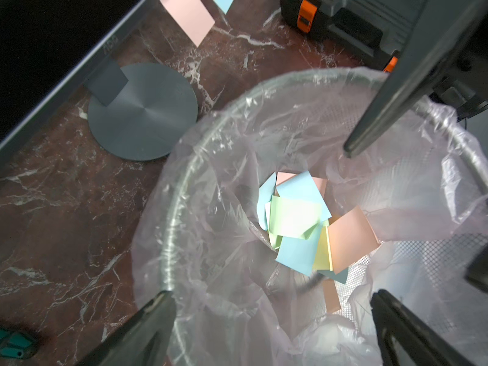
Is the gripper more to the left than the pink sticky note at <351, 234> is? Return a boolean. True
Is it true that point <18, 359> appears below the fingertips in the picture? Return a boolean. True.
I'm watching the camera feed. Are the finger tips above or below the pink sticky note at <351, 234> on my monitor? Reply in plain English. In the 2D image, the finger tips are below the pink sticky note at <351, 234>.
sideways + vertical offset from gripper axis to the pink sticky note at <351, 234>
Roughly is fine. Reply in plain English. It's 10 cm right and 8 cm down.
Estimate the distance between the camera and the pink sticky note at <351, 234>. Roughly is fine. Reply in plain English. Approximately 26 cm.
